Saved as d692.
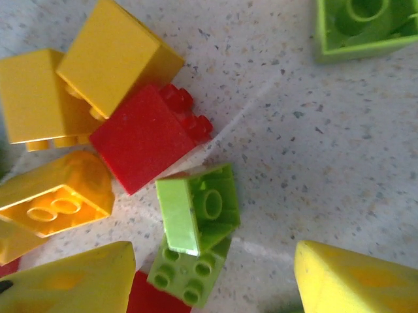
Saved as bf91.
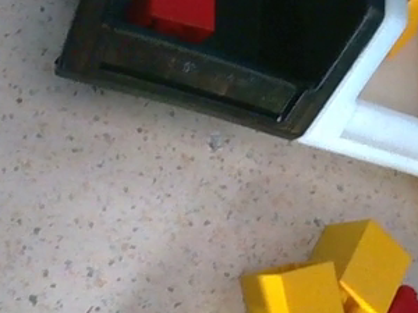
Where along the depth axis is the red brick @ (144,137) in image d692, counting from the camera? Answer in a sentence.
The z-distance from the camera to the red brick @ (144,137) in image d692 is 10.4 centimeters.
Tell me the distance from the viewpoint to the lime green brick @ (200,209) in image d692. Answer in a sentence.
The camera sees the lime green brick @ (200,209) in image d692 at a depth of 10.7 centimeters.
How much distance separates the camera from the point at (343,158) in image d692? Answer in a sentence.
The estimated depth of the point at (343,158) in image d692 from the camera is 11.8 centimeters.
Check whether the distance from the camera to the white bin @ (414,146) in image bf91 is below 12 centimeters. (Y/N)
N
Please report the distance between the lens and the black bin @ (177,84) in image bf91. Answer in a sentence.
In camera coordinates, the black bin @ (177,84) in image bf91 has a depth of 23.3 centimeters.
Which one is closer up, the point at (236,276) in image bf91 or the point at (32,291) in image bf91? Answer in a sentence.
In the comparison between the point at (236,276) in image bf91 and the point at (32,291) in image bf91, the closer to the camera is the point at (32,291) in image bf91.
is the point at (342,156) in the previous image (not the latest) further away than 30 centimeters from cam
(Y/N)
N
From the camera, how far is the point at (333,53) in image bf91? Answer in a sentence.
From the lens, the point at (333,53) in image bf91 is about 24.5 centimeters away.
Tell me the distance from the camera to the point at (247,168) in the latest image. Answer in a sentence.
The scene depth at the point at (247,168) in the latest image is 28.3 centimeters.
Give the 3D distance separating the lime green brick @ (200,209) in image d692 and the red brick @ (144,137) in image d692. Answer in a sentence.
The lime green brick @ (200,209) in image d692 and the red brick @ (144,137) in image d692 are 3.8 centimeters apart.
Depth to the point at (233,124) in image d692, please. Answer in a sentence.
The depth of the point at (233,124) in image d692 is 12.7 centimeters.
